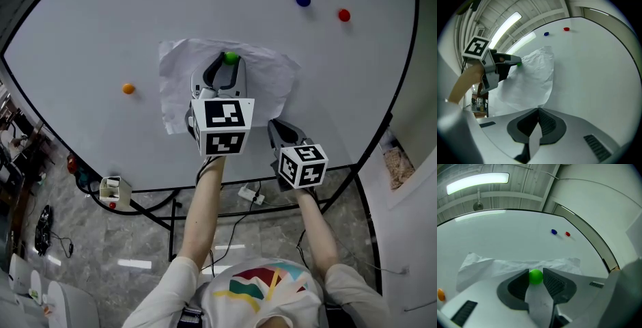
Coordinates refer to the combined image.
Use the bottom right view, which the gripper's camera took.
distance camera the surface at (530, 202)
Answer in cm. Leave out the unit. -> 125.7
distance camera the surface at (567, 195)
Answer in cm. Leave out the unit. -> 85.8
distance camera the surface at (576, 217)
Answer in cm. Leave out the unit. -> 104.1
